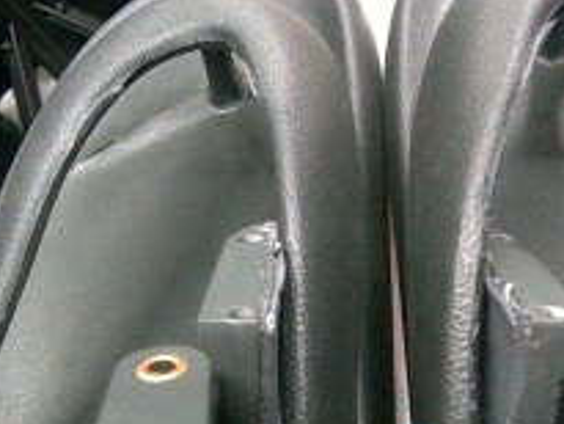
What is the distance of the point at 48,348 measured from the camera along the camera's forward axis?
0.479 feet

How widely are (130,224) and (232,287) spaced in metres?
0.089

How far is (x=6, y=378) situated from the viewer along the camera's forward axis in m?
0.143

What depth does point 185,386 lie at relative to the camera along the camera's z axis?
68mm

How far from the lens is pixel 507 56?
8.9 cm

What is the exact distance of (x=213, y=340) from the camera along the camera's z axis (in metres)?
0.074

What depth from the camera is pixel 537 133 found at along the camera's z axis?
140mm

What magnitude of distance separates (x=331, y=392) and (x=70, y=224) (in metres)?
0.109

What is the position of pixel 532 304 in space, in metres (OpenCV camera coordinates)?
(0.031, 0.012, 0.073)

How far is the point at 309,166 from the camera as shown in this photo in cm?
9.4

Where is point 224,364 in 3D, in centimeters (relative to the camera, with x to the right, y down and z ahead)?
(-0.7, 1.9, 7.4)

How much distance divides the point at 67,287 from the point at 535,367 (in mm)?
122

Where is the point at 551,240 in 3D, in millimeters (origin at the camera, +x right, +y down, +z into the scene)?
(56, 6, 120)

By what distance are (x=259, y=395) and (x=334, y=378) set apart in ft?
0.049

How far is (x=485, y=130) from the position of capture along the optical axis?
0.088m

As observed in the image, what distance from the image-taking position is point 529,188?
0.135 m
